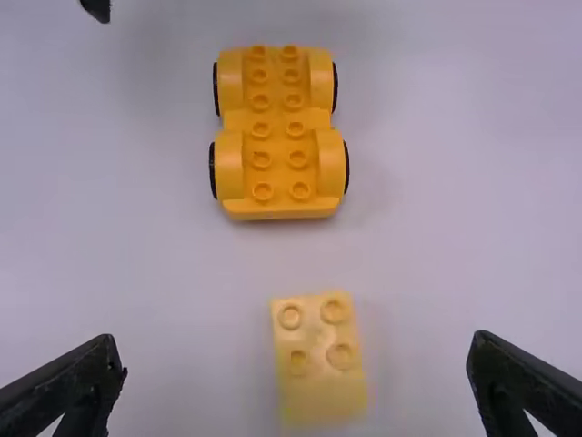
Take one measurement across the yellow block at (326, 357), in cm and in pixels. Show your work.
Actual size ~ 3.1 cm
Edges: (275, 365), (360, 353)
Size in pixels = sqrt((360 - 275)**2 + (365 - 353)**2) = 86 px
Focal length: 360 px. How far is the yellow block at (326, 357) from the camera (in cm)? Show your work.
Depth = focal length * actual size / size in pixels = 360 * 3.1 / 86 = 13.0 cm
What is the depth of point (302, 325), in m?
0.134
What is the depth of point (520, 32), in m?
0.231
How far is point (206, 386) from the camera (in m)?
0.142
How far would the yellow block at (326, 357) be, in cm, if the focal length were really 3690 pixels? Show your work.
Depth = focal length * actual size / size in pixels = 3690 * 3.1 / 86 = 133.0 cm
